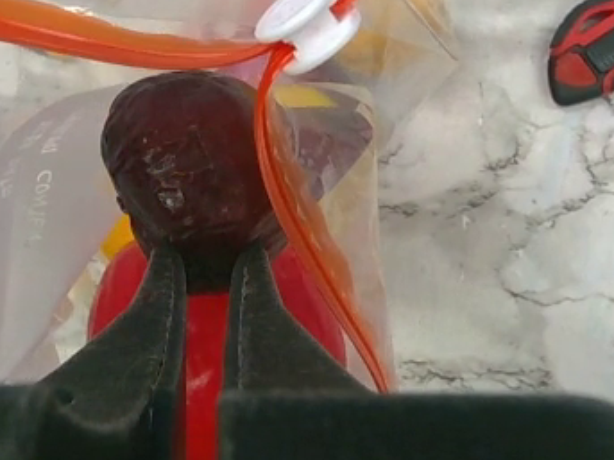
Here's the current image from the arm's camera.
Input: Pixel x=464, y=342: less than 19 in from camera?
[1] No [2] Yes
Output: [2]
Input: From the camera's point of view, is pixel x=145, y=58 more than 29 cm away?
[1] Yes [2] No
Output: [2]
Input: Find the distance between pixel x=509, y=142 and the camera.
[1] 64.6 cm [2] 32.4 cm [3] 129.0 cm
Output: [2]
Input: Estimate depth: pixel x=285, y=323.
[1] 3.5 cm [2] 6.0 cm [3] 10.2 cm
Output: [3]
